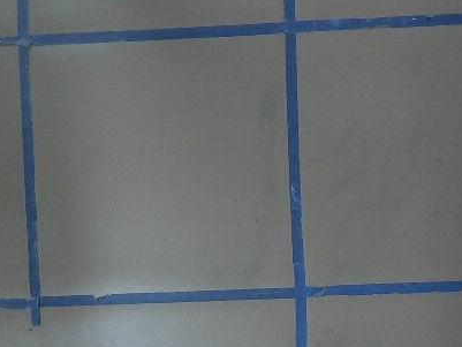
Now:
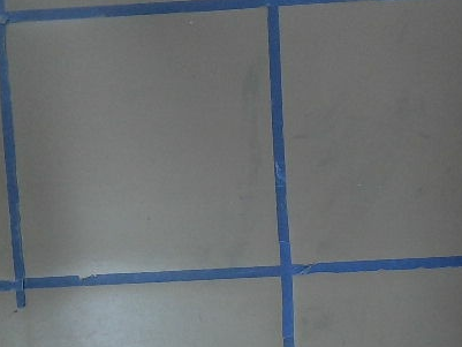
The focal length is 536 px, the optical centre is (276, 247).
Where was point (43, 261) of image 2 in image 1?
[58, 279]
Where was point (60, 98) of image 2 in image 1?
[80, 120]
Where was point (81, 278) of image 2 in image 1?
[96, 297]
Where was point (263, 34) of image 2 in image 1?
[280, 59]
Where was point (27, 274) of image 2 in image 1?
[42, 293]
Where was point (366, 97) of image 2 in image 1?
[382, 122]
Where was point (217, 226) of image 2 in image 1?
[232, 247]
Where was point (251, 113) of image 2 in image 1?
[268, 136]
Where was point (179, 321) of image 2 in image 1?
[192, 341]
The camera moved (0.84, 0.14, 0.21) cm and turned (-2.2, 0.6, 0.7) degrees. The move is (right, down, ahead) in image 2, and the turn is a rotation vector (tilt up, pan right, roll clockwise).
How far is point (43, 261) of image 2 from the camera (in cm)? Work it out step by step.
In image 1: (58, 279)
Lens distortion: small
Without the rotation = (58, 279) rotated by (2.2, -0.6, -0.7) degrees = (52, 261)
Parallax in x = 52 − 43 = 9 px, too small to triangulate
Estimated depth ≈ 49.4 cm
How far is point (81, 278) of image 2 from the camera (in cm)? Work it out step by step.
In image 1: (96, 297)
Lens distortion: small
Without the rotation = (96, 297) rotated by (2.2, -0.6, -0.7) degrees = (91, 279)
Parallax in x = 91 − 81 = 10 px
Pixels from centre = 91 − 276 = -185 px
Depth = (focal length × move right − pixels from centre × move ahead) ÷ parallax = (536 × 0.84 − (-185) × 0.21) ÷ 10 = (450.24 − (-38.85)) ÷ 10 = 489.09 ÷ 10 = 48.9 cm
